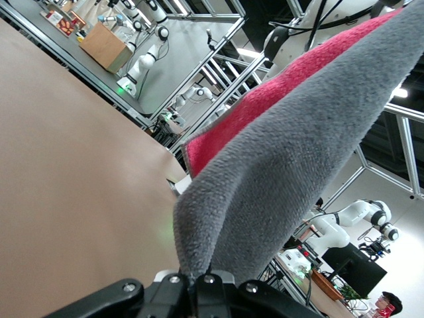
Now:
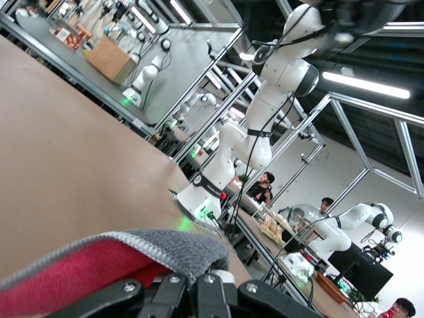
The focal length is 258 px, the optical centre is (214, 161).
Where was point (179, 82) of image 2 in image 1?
[177, 73]
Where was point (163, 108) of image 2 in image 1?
[158, 99]
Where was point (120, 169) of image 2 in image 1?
[116, 154]
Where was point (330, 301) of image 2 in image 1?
[326, 298]
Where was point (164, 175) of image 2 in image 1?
[161, 165]
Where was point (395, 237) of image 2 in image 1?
[392, 235]
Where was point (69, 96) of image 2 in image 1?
[61, 77]
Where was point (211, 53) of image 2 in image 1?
[210, 43]
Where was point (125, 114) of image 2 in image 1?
[120, 103]
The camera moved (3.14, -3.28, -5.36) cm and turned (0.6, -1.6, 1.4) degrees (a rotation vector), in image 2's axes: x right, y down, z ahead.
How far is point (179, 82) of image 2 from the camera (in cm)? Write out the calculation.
Same point in image 1: (177, 73)
Lens distortion: small
Without the rotation = (177, 73) rotated by (-0.6, 1.6, -1.4) degrees = (182, 77)
Disparity in y = 77 - 82 = -5 px, too small to triangulate
Depth by eye ≈ 257.0 cm
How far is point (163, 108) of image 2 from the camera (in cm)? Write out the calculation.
Same point in image 1: (158, 99)
Lens distortion: small
Without the rotation = (158, 99) rotated by (-0.6, 1.6, -1.4) degrees = (164, 103)
Disparity in y = 103 - 108 = -5 px, too small to triangulate
Depth by eye ≈ 250.5 cm
